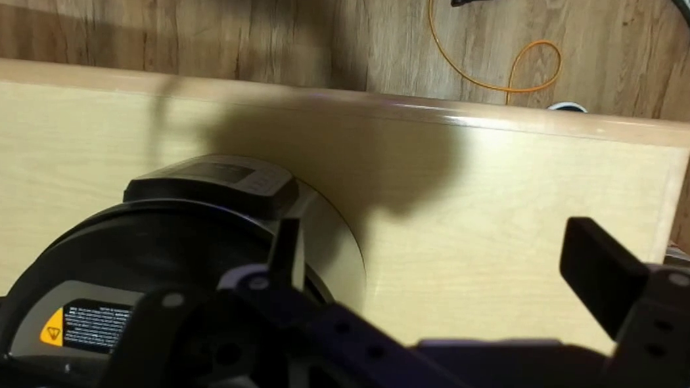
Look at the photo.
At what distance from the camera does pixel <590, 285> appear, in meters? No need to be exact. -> Maybe 0.14 meters.
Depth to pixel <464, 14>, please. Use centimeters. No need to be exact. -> I'd say 122 centimeters.
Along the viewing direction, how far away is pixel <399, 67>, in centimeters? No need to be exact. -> Around 127 centimeters.
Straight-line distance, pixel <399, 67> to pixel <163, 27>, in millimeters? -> About 648 millimeters apart.
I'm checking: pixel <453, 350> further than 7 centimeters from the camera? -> yes
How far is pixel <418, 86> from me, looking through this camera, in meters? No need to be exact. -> Close to 1.27 meters.
